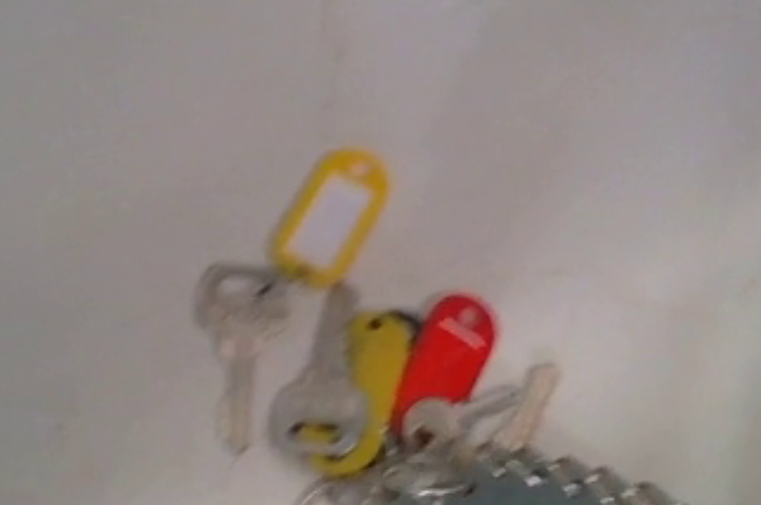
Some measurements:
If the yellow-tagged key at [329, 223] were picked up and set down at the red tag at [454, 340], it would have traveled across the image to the right.
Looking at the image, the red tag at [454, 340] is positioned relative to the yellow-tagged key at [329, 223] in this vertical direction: down.
